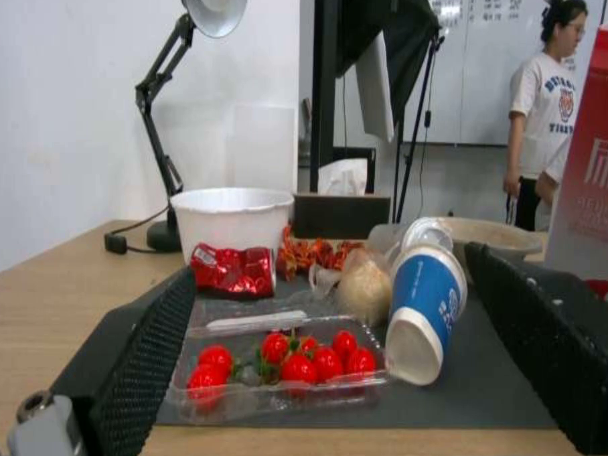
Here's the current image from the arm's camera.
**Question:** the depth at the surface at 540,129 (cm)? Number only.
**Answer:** 202.4

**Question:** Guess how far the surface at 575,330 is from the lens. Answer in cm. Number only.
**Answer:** 7.8

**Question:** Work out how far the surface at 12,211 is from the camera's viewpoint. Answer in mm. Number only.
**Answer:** 850

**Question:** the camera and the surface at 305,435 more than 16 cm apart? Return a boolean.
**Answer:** True

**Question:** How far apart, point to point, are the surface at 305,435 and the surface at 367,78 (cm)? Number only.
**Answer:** 136.3

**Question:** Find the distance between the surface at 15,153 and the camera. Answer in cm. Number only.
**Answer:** 82.6

